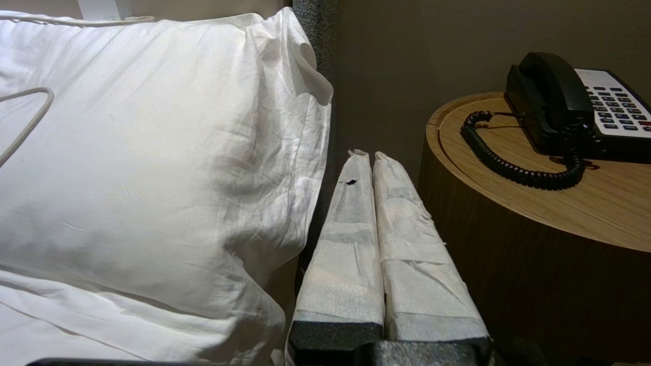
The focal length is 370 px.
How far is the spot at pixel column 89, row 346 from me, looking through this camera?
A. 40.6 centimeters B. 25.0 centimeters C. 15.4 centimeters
B. 25.0 centimeters
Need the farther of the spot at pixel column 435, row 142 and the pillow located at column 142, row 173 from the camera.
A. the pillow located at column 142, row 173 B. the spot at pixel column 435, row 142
B. the spot at pixel column 435, row 142
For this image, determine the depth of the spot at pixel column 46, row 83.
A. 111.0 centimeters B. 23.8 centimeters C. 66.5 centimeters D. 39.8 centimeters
D. 39.8 centimeters
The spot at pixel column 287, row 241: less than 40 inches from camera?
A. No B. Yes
B. Yes
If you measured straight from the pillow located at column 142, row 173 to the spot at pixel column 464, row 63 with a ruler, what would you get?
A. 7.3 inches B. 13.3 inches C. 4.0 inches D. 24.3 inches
D. 24.3 inches
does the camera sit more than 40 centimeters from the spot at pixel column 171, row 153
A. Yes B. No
B. No
